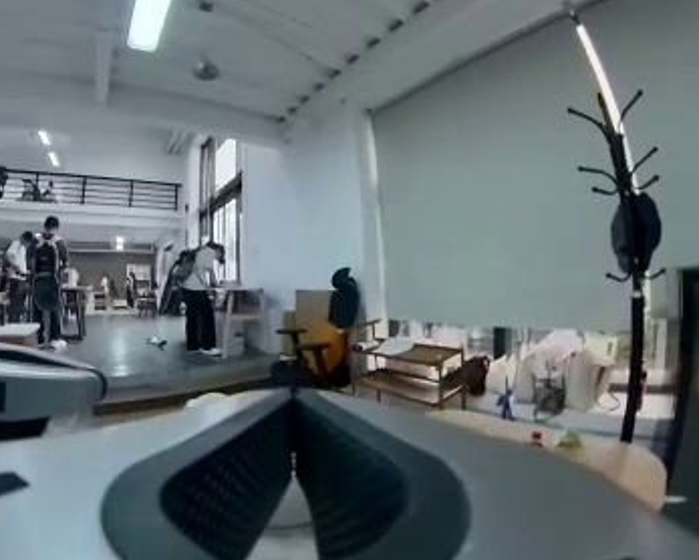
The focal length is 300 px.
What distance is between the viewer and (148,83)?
213.7 centimetres

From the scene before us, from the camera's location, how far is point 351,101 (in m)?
2.58

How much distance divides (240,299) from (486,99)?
305.5cm

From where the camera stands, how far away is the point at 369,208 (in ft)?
8.61

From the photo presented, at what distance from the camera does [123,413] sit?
2047 mm

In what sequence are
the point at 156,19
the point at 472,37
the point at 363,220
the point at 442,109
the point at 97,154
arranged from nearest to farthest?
the point at 156,19, the point at 472,37, the point at 442,109, the point at 363,220, the point at 97,154

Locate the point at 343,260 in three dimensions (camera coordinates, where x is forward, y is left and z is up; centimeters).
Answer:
(275.3, 5.2, 17.0)

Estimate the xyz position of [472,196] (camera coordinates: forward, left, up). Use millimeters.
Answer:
(2059, -877, 566)

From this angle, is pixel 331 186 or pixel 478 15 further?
pixel 331 186

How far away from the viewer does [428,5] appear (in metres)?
1.72

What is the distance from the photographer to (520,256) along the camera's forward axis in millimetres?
1852

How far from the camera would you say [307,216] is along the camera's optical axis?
3162mm

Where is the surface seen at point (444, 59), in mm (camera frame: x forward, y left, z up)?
(1965, -789, 1651)

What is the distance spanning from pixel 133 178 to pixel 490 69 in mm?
6426

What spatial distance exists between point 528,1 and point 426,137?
48.61 inches

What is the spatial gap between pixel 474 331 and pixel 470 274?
2.238 feet

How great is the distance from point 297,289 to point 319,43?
8.092ft

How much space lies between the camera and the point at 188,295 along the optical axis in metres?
3.40

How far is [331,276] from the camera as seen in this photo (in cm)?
289.4

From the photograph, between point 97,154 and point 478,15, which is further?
point 97,154

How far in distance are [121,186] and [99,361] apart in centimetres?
415.6

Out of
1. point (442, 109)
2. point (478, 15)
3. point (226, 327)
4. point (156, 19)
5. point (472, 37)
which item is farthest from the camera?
point (226, 327)

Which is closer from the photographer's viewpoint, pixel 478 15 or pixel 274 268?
pixel 478 15
